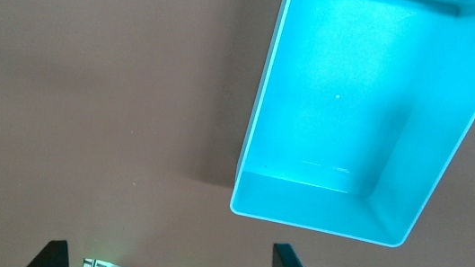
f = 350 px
Q1. What's the distance between the gripper's fingertips and the turquoise bin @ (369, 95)? Answer in a sentence.
A1. From the fingertips, the distance to the turquoise bin comes to 42.8 centimeters.

